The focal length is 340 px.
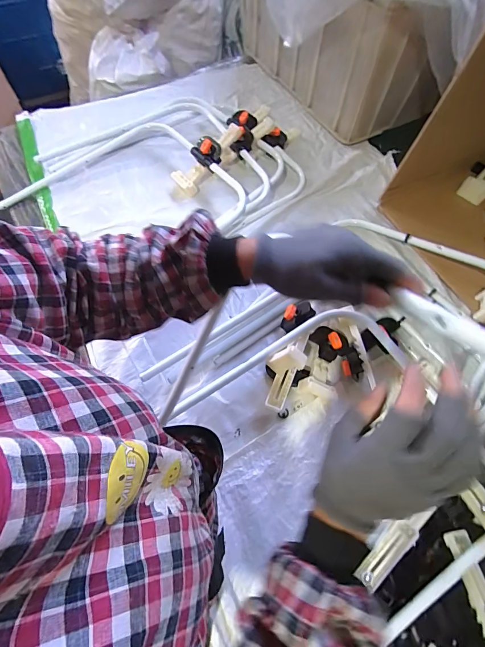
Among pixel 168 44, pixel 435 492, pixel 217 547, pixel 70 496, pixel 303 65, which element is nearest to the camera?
pixel 70 496

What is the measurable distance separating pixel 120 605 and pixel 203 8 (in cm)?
183.7

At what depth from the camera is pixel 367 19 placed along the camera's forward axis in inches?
29.10

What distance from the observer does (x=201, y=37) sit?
57.02 inches

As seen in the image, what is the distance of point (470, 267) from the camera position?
70.5 cm

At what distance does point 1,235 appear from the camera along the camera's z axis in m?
0.265

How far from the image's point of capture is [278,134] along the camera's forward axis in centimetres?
91.4

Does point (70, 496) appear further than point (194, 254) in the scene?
No

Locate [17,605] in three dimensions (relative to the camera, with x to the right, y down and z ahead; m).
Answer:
(-0.084, 0.105, 0.125)

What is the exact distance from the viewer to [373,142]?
3.247 feet

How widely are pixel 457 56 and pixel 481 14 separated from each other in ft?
0.236

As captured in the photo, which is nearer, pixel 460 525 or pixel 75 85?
pixel 460 525

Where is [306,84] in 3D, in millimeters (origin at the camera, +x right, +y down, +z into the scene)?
(191, -713, 1000)

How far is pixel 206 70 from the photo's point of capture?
113.3 cm

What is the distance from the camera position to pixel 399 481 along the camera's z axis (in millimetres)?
247

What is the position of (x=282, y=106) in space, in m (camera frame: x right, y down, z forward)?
(0.127, -0.697, 1.080)

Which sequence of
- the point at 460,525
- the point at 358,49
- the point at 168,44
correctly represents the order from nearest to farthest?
1. the point at 460,525
2. the point at 358,49
3. the point at 168,44

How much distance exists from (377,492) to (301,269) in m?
0.185

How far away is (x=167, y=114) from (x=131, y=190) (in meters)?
0.264

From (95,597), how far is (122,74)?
60.45 inches

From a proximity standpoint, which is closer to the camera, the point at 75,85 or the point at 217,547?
the point at 217,547

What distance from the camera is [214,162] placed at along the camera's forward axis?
2.646ft
